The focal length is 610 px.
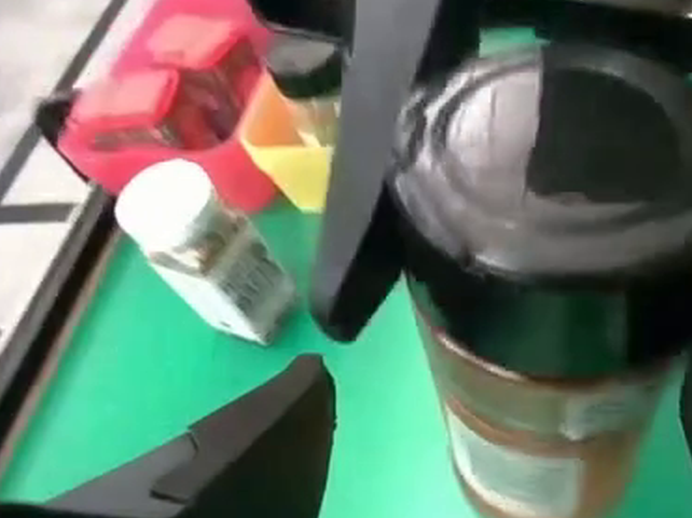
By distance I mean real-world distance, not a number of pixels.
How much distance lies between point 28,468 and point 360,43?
364mm

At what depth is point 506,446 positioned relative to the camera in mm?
94

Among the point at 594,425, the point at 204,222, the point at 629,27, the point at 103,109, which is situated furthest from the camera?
the point at 103,109

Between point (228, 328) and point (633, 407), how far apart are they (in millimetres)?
303

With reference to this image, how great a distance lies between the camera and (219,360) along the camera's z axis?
1.228ft

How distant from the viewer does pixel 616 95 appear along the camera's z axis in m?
0.078

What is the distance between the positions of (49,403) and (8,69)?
7.922 ft

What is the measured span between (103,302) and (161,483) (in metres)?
0.390

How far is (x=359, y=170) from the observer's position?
0.086m

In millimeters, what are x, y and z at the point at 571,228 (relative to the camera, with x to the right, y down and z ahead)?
(25, -4, 65)

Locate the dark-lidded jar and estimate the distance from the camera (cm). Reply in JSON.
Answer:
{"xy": [567, 274], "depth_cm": 6.2}

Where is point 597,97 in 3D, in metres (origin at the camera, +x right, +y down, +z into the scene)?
(0.034, -0.022, 0.078)

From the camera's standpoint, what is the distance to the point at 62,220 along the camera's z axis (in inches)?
72.45

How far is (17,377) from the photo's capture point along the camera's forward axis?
15.74 inches

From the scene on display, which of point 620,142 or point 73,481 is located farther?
point 73,481

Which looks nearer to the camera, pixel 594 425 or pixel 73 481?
pixel 594 425

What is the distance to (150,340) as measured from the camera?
0.400 metres

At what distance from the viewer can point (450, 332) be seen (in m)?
0.079
